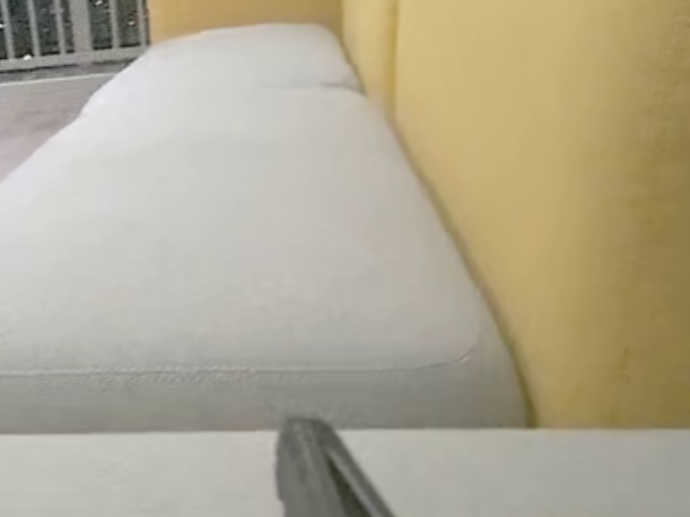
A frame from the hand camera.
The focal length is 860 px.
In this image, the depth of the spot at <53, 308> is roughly 0.66 m.
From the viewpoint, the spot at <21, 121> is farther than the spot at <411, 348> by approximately 2.87 m.
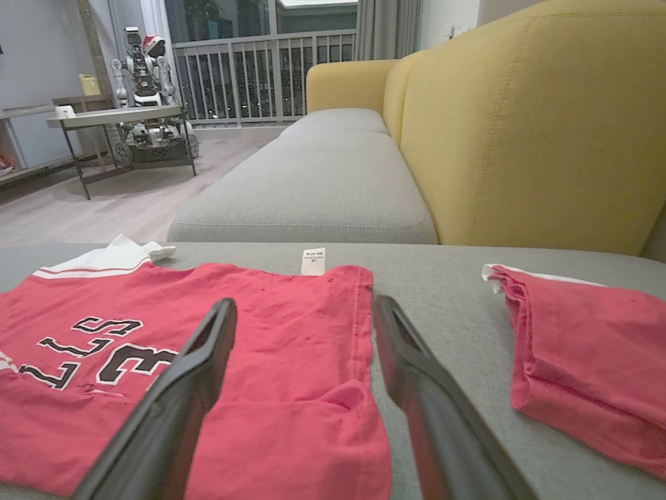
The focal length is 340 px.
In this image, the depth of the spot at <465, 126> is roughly 0.62 m.
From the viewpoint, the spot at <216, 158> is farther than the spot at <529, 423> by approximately 2.76 m.
